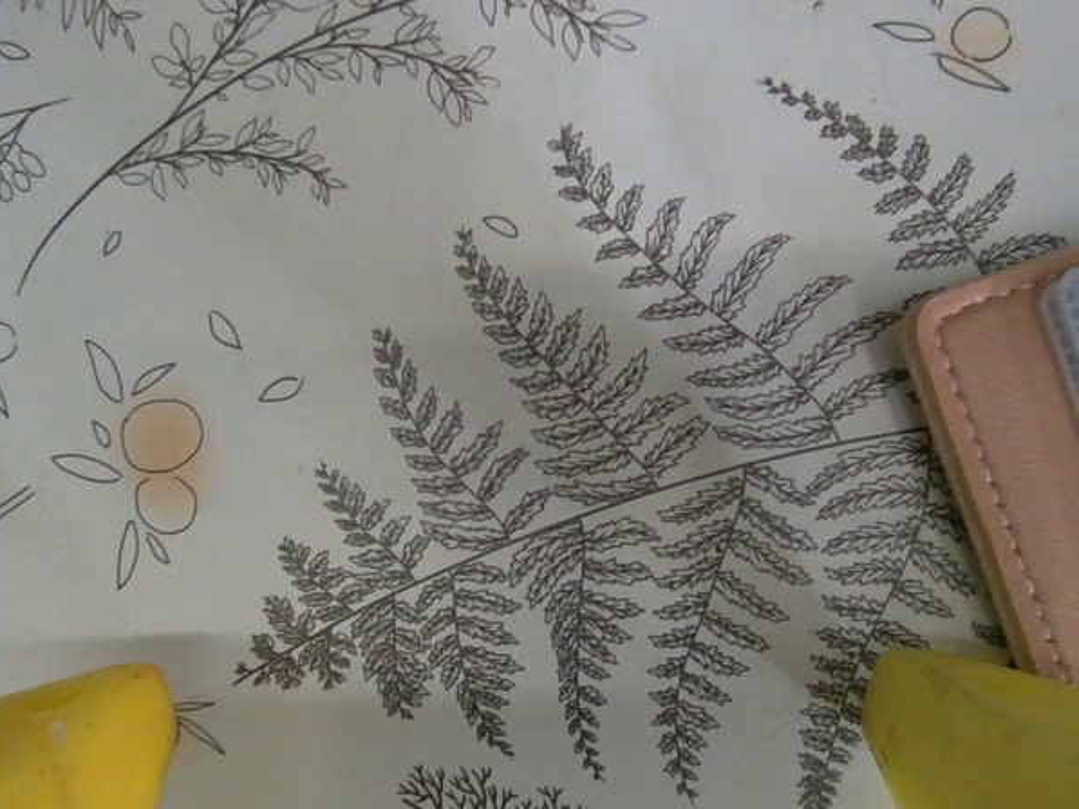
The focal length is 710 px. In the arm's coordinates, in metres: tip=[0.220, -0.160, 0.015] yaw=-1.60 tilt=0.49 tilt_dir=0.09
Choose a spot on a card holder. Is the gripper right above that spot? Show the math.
Card holder: at (984, 360)
Spot straight below the gripper: (522, 682)
Error right in the picture: about 0.058 m
Error up in the picture: about 0.042 m
Picture right, in the arm's axes = (cos(yaw), sin(yaw)) = (cos(-1.60), sin(-1.60)) = (-0.029, -1.000)
Picture up, in the arm's axes = (-sin(yaw), cos(yaw)) = (1.000, -0.029)
Move = error right * picture right + error up * picture up = 0.058 * (-0.029, -1.000) + 0.042 * (1.000, -0.029) = (0.040, -0.059) m
Target = tip + move = (0.220, -0.160) + (0.040, -0.059) = (0.260, -0.219) m
Distance to move = sqrt(0.040^2 + (-0.059)^2) = 0.071 m
Lined up (within 0.02 m)? 0.071 >= 0.02, so no
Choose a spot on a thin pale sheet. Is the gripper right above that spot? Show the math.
Thin pale sheet: at (483, 446)
Spot straight below the gripper: (522, 682)
Error right in the picture: about -0.005 m
Error up in the picture: about 0.033 m
Picture right, in the arm's axes = (cos(yaw), sin(yaw)) = (cos(-1.60), sin(-1.60)) = (-0.029, -1.000)
Picture up, in the arm's axes = (-sin(yaw), cos(yaw)) = (1.000, -0.029)
Move = error right * picture right + error up * picture up = -0.005 * (-0.029, -1.000) + 0.033 * (1.000, -0.029) = (0.033, 0.004) m
Target = tip + move = (0.220, -0.160) + (0.033, 0.004) = (0.253, -0.156) m
Distance to move = sqrt(0.033^2 + 0.004^2) = 0.033 m
Lined up (within 0.02 m)? 0.033 >= 0.02, so no
